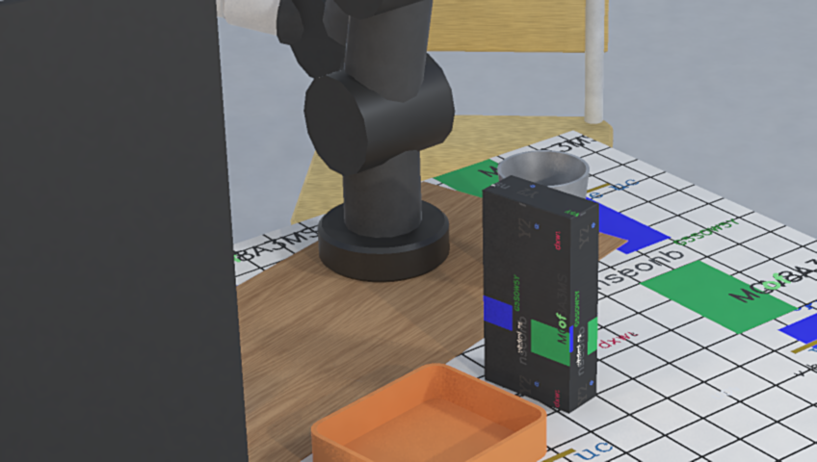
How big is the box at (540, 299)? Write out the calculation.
Physical span: about 18.1 cm
Opposite edges: (540, 184), (540, 401)
Span in the image = 401 - 184 = 217 px
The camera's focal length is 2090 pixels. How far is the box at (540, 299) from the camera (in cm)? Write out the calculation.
Depth = focal length * physical span / span in the image = 2090 * 18.1 / 217 = 174.3 cm
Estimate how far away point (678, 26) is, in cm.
484.4
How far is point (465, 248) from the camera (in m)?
1.959
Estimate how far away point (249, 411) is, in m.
1.698
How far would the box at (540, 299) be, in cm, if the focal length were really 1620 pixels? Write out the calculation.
Depth = focal length * physical span / span in the image = 1620 * 18.1 / 217 = 135.1 cm
